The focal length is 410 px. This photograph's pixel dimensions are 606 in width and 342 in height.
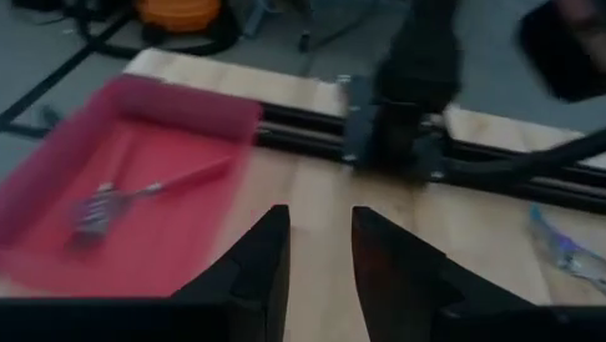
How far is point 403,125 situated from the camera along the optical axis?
0.47 meters

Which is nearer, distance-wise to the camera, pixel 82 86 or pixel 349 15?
pixel 82 86

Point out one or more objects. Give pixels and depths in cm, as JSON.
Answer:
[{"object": "red tray", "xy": [105, 197], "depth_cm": 40.4}, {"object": "red-handled fork", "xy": [135, 195], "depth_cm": 41.8}]

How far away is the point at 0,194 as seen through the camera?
33.2 centimetres

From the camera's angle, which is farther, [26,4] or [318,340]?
[26,4]

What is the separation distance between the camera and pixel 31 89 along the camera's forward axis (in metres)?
1.84

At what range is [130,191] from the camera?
423 millimetres

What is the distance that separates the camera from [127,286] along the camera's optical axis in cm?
35.5

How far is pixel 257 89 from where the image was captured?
1.982 ft

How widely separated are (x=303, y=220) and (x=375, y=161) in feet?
0.40

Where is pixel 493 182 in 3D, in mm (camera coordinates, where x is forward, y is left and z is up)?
(508, -237, -15)

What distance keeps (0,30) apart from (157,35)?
2.826 ft

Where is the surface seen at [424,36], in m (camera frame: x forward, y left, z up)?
(0.402, -0.121, 0.134)

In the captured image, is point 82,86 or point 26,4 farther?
point 26,4

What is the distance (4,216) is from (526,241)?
527mm

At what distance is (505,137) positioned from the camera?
599 millimetres

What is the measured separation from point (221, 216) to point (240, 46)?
6.579 ft

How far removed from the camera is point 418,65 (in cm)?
41.2
